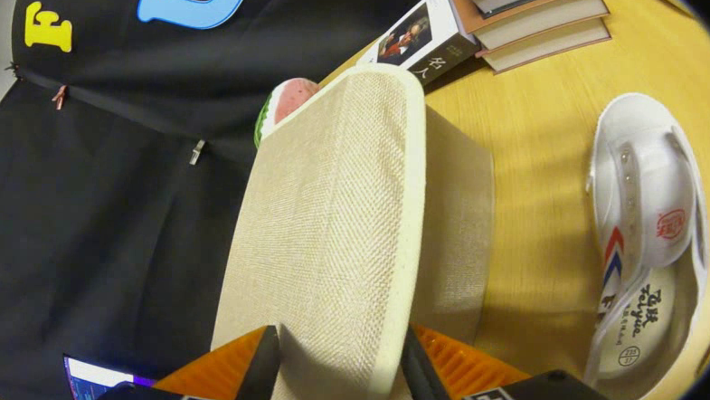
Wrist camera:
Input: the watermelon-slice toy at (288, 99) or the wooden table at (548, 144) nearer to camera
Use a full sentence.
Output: Checking the watermelon-slice toy at (288, 99) against the wooden table at (548, 144), the one with less depth is the wooden table.
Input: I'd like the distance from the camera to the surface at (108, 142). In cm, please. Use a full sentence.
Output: The range from the camera to the surface at (108, 142) is 84.6cm.
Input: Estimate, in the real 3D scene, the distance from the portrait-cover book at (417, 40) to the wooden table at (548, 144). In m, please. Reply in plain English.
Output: Straight-line distance, the portrait-cover book at (417, 40) to the wooden table at (548, 144): 0.235m.
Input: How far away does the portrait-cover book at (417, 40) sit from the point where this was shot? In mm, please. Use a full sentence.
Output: The range from the camera to the portrait-cover book at (417, 40) is 342mm.
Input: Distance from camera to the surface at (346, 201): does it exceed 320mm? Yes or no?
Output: no
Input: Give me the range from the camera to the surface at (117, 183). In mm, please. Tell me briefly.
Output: The depth of the surface at (117, 183) is 848mm.
